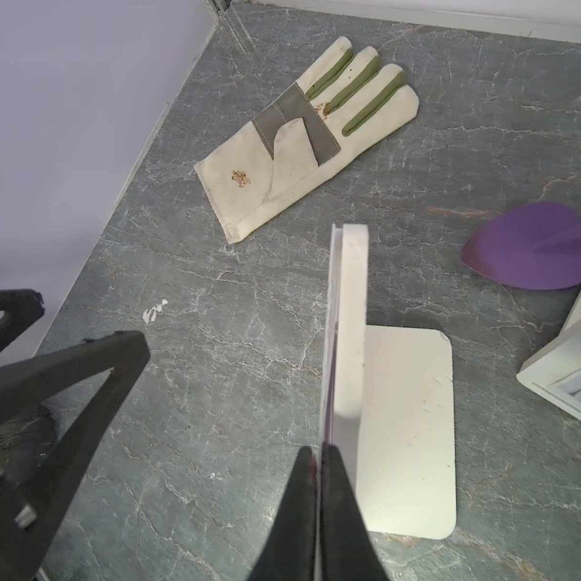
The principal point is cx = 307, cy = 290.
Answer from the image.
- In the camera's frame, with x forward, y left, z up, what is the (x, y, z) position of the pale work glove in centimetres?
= (36.2, -3.9, 18.7)
